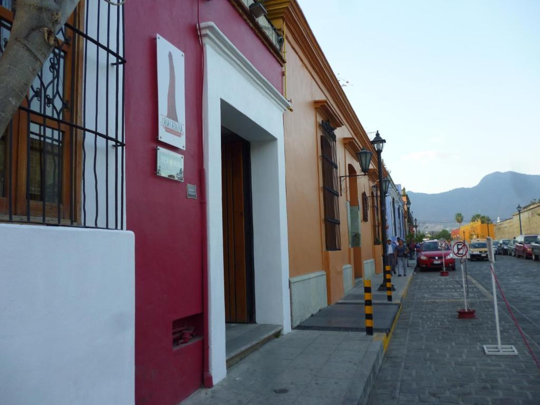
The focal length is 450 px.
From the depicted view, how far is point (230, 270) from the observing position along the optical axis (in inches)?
302

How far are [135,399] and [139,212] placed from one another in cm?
157

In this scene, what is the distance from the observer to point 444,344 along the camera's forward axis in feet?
23.6

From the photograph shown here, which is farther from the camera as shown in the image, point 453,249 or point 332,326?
point 453,249

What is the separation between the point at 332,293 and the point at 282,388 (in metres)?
6.06

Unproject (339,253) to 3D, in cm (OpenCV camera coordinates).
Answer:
(181, 134, 1179)

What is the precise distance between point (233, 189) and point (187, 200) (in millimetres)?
3029

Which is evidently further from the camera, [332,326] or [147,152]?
[332,326]

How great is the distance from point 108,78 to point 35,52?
1.75 meters

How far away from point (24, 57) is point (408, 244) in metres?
33.7

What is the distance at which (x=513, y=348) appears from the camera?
6559mm

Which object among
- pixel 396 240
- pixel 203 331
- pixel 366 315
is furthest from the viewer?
pixel 396 240

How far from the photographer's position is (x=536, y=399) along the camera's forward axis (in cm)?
459

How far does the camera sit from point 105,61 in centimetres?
372

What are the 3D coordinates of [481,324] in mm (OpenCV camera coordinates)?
(4057, 2335, 8672)

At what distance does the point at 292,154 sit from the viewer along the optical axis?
29.2ft

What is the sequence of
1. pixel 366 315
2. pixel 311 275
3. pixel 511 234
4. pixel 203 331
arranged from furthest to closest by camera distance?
1. pixel 511 234
2. pixel 311 275
3. pixel 366 315
4. pixel 203 331

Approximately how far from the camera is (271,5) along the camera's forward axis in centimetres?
893

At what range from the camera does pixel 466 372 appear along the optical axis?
222 inches

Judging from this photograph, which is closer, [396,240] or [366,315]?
[366,315]

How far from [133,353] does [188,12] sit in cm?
372

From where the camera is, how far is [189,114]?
5.00m

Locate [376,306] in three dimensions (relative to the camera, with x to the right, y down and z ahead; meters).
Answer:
(2.44, 2.38, 10.30)
